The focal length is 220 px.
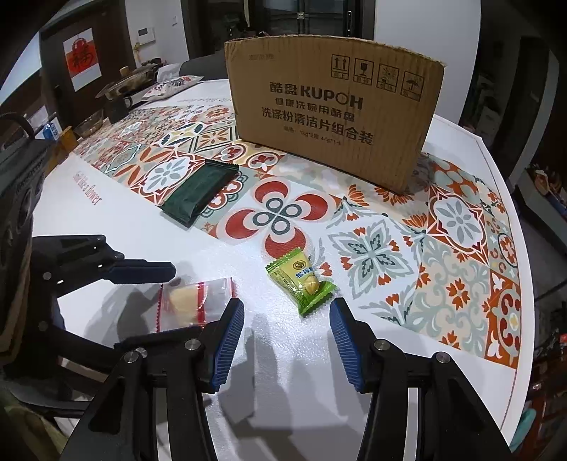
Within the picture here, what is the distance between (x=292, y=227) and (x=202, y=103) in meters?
0.48

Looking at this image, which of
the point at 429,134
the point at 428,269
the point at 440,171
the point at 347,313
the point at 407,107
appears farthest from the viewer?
the point at 429,134

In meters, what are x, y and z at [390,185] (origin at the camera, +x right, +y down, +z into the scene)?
(0.111, -0.063, 0.210)

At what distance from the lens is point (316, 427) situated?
101mm

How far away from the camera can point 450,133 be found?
0.34m

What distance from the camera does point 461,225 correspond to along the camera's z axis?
18.8cm

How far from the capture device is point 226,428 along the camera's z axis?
0.331 ft

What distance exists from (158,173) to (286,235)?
8.58 inches

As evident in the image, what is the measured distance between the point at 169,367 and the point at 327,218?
0.561 feet

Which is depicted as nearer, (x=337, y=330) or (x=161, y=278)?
(x=337, y=330)

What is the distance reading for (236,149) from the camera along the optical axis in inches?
10.88

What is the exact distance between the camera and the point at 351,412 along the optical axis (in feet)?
0.35

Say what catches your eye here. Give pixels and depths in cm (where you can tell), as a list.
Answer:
- snack bag (170, 87): 55.1 cm
- pot (128, 84)
- glass bowl (90, 124)
- light green candy packet (301, 283): 14.6 cm
- dark green packet (198, 197): 20.8 cm
- brown cardboard box (333, 117): 18.7 cm

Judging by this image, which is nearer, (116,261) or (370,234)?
(116,261)

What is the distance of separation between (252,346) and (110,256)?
0.12 m

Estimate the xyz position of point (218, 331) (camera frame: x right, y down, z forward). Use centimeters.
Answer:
(-3.1, 3.9, 8.9)

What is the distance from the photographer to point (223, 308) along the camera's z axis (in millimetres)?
146

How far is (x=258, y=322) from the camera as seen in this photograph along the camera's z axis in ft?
0.48
